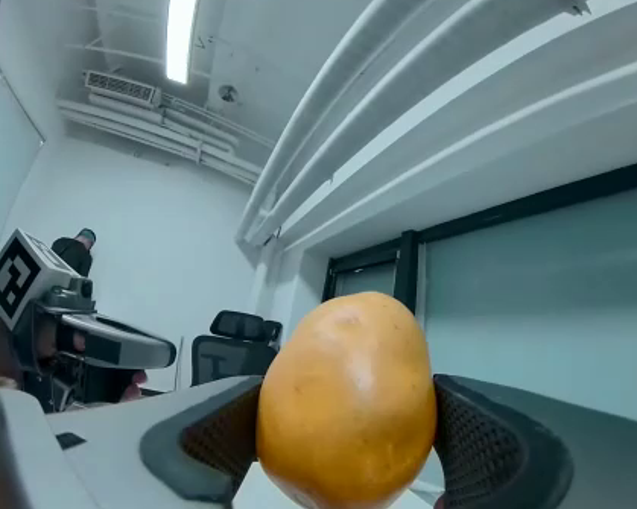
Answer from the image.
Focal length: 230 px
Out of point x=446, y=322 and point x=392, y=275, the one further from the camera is point x=392, y=275.
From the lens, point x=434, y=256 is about 115.4 centimetres away.
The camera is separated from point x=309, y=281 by 199.8 centimetres.
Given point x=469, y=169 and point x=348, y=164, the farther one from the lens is point x=348, y=164.
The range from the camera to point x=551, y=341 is 52.2 centimetres.
